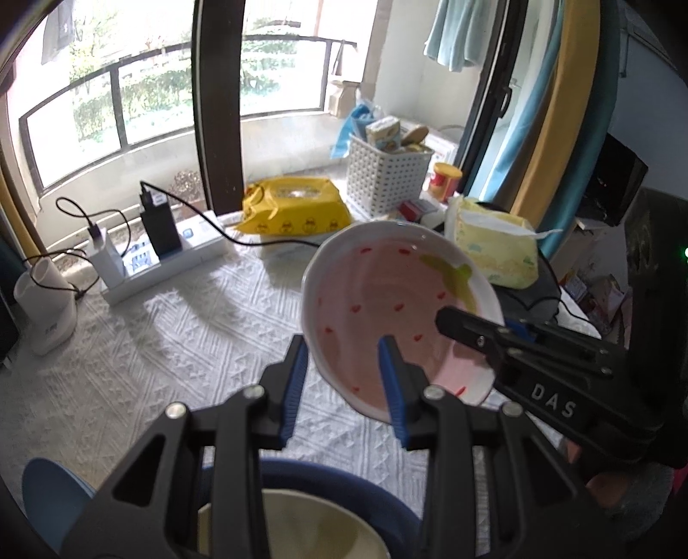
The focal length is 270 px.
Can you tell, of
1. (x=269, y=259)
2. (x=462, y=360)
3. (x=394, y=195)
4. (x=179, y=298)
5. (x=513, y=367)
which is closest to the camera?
(x=513, y=367)

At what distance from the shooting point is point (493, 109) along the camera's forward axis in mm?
633

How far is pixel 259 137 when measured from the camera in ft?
1.786

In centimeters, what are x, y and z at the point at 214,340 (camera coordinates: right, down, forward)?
(-12.7, 6.3, 23.6)

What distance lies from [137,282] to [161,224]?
78 mm

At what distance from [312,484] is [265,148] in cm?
65.3

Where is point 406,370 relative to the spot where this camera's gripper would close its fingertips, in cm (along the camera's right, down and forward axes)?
(2.4, -0.1, -4.0)

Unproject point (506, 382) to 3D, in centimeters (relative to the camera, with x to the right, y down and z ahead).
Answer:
(6.1, 3.9, 7.8)

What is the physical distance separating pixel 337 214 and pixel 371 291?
0.165m

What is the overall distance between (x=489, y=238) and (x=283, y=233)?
23.5 centimetres

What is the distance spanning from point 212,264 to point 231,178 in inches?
7.47

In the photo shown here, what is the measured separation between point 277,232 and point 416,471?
0.937 ft

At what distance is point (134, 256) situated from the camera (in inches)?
10.22

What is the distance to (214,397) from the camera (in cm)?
19.9

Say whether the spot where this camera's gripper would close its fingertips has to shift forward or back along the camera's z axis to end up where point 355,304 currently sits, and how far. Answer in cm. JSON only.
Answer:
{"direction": "forward", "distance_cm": 4.0}

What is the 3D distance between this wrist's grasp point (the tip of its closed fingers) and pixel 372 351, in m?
0.040

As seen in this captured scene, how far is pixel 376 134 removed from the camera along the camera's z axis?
0.294 meters

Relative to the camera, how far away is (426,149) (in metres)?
0.343

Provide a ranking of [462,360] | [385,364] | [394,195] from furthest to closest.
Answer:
[394,195], [462,360], [385,364]

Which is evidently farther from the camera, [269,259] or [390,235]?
[269,259]

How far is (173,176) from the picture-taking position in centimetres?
49.8

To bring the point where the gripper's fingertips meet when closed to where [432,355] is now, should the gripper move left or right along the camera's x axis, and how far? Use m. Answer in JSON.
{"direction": "right", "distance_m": 0.061}

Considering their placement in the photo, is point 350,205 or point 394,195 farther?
point 350,205

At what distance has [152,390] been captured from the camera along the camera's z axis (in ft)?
0.614

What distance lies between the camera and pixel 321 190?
0.323 meters

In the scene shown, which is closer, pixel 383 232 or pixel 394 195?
pixel 383 232

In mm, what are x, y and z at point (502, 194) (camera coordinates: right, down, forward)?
(604, -315, 826)
